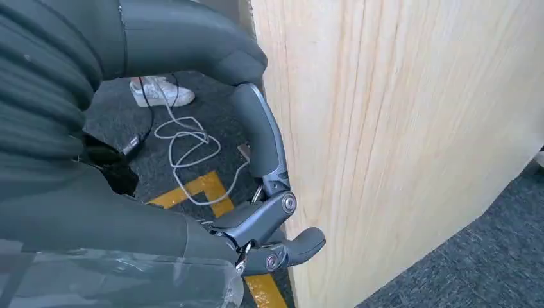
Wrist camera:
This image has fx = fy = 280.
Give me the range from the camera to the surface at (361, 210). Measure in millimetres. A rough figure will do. roughly 295 mm
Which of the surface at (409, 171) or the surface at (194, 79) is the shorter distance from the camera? the surface at (409, 171)
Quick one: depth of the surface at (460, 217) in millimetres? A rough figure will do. roughly 601 mm
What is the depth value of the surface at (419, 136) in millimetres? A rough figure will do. roughly 255 mm
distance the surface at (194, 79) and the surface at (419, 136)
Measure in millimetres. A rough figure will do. roughly 1304 mm
